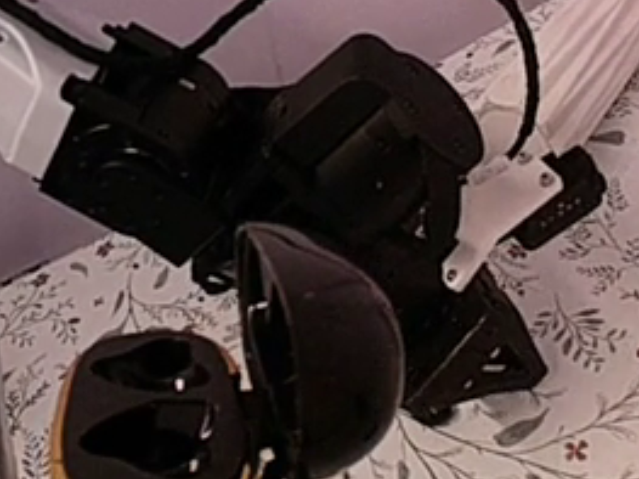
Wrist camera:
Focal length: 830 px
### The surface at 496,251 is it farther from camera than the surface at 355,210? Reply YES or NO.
YES

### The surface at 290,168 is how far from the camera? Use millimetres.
approximately 328 mm

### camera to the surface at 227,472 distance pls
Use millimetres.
approximately 81 mm

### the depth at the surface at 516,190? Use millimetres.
approximately 389 mm

